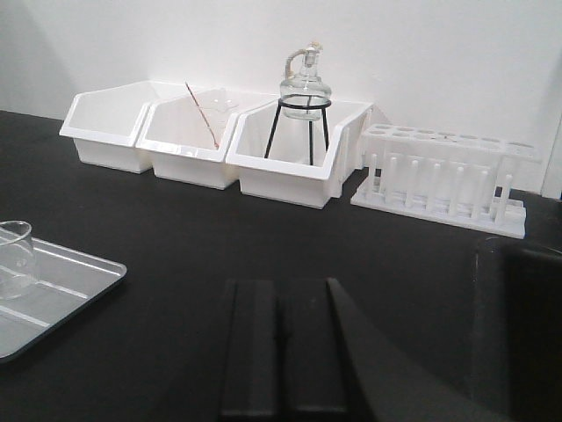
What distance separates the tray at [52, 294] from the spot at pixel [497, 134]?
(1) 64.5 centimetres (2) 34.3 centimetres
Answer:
1
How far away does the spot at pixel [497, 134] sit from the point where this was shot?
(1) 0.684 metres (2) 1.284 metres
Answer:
1
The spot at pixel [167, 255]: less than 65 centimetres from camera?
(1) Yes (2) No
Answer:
1
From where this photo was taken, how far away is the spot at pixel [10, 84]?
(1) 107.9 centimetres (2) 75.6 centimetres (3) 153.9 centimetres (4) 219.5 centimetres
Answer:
1
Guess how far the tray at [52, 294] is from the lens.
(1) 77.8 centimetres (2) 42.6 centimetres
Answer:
2
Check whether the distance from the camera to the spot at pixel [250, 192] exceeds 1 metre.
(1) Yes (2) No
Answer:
2
